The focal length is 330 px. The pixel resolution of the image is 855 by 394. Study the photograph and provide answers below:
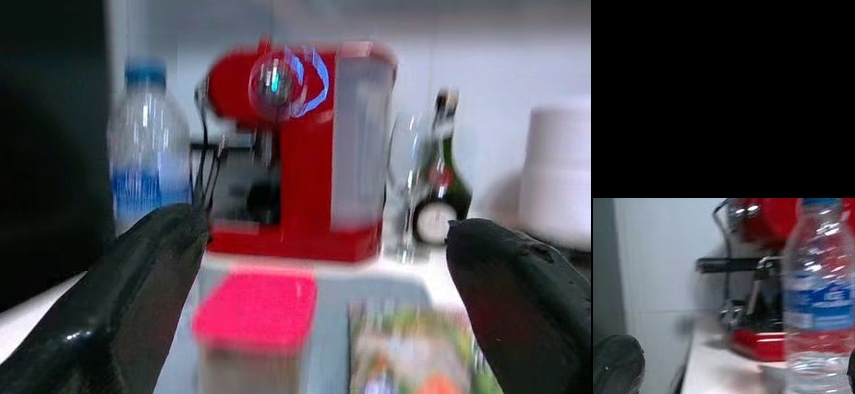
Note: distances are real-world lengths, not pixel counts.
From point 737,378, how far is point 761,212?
0.758 ft

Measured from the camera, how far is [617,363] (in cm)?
7.6

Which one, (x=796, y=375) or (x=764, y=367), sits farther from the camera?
(x=764, y=367)

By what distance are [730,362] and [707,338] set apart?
6.16 inches

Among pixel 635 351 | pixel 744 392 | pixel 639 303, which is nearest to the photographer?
pixel 635 351

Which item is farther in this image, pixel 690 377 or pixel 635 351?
pixel 690 377

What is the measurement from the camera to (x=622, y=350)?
0.084m

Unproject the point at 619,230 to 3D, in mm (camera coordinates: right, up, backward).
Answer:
(-210, 131, -669)

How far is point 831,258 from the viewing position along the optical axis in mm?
261

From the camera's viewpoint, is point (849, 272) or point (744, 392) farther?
point (744, 392)

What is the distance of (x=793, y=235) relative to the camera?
0.907 feet

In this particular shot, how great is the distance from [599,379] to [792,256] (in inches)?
8.81

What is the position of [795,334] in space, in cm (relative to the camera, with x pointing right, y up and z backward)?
(6.1, -3.3, -27.7)

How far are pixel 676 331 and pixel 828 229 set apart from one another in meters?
0.500

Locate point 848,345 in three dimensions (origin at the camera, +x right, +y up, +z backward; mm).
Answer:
(107, -43, -275)

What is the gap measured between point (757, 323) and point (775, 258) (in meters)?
0.112

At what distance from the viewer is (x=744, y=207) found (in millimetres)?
492

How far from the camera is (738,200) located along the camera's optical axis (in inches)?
19.96

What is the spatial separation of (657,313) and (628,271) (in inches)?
4.14

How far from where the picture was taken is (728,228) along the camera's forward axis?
55.2 centimetres

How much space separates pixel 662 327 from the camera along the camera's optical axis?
2.318ft

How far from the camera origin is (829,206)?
0.271 meters

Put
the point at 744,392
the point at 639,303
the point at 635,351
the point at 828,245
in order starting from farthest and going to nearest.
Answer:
the point at 639,303 → the point at 744,392 → the point at 828,245 → the point at 635,351
